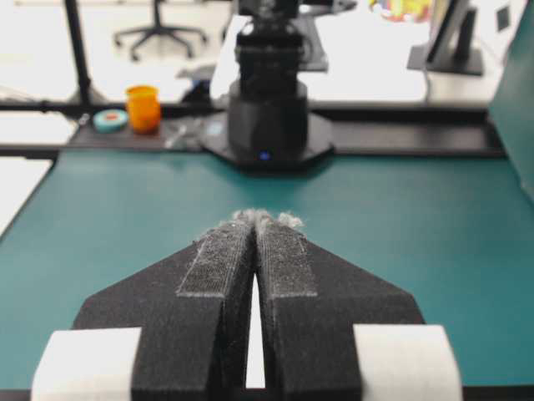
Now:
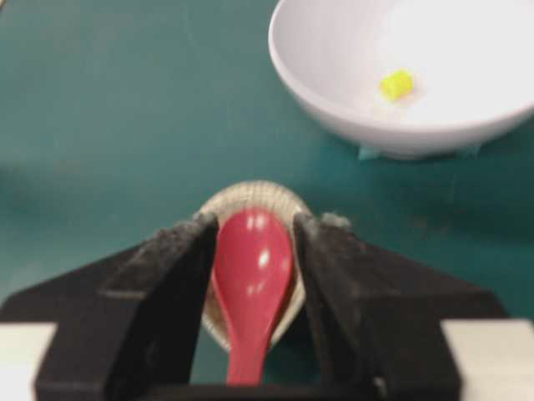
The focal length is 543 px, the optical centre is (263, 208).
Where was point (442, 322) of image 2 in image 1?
on the gripper
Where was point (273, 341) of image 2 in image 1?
out of view
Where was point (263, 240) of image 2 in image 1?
out of view
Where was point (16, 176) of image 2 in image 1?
out of view
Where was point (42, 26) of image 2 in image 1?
[21, 281]
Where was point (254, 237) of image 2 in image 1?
out of view
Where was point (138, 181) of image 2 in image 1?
out of view
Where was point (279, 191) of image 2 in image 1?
out of view
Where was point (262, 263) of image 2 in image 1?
out of view
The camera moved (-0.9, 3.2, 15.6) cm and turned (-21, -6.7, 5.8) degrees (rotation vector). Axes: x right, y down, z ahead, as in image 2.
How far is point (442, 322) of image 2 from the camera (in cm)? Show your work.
Same point in image 1: it moves with the camera, so can't triangulate
Estimated depth ≈ 8.1 cm
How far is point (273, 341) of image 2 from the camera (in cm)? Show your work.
Same point in image 1: out of view, so can't triangulate
Estimated depth ≈ 22.8 cm
